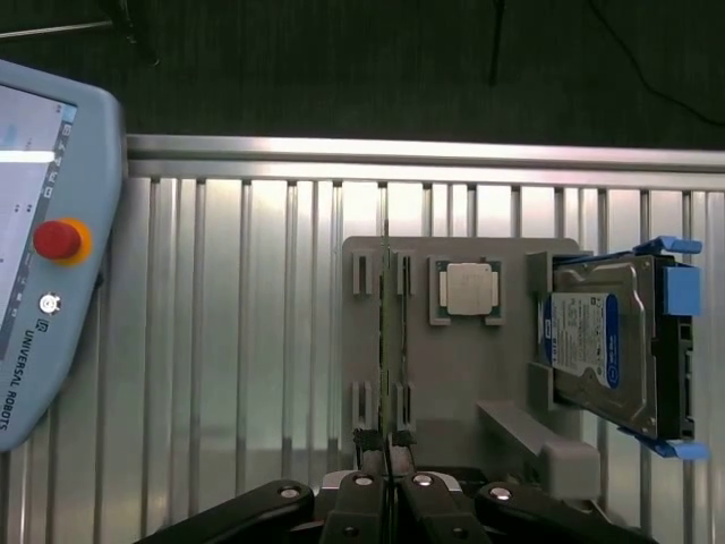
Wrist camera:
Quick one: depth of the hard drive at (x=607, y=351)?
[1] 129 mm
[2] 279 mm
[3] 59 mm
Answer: 2
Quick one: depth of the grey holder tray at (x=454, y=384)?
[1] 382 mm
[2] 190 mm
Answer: 1
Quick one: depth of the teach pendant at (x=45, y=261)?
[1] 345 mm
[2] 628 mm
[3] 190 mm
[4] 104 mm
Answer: 1
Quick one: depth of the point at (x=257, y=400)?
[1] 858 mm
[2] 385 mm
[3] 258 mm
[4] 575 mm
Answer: 2
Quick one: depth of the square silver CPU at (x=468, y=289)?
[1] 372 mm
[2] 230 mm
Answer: 1
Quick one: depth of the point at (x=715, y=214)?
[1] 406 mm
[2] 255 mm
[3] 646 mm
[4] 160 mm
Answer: 1
